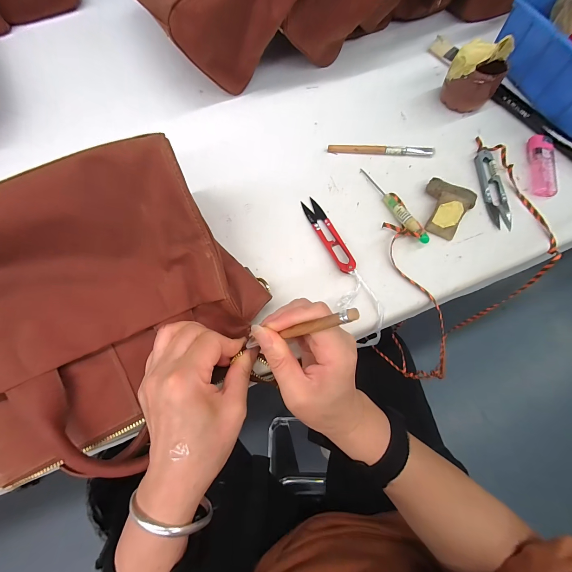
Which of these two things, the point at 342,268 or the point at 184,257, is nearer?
the point at 184,257

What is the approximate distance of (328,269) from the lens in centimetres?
28.7

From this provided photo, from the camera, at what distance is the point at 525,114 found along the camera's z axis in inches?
13.22

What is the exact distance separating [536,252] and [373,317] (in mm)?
190

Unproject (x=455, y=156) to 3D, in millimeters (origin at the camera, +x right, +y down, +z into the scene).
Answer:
(206, -158, 332)

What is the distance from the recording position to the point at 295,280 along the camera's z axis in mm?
284

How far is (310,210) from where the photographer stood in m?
0.311

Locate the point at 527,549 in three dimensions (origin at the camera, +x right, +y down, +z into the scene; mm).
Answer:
(188, 205, 211)

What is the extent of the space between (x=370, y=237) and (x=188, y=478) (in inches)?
10.60

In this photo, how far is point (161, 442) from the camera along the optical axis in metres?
0.187

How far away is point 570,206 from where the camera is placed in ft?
1.005

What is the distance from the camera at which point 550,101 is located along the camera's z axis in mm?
336

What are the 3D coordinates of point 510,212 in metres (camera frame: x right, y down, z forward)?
(0.245, -0.080, 0.297)

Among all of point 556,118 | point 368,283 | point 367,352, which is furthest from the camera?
point 367,352

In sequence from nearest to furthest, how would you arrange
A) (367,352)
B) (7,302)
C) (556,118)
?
(7,302)
(556,118)
(367,352)

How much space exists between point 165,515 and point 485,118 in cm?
52.3

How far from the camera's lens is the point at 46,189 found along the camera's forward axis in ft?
0.643

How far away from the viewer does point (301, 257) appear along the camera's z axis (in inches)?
11.52

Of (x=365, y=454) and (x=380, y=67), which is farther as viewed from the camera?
(x=380, y=67)

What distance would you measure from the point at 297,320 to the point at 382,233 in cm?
16.5

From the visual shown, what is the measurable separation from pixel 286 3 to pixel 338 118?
0.125m

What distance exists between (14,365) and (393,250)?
342 mm
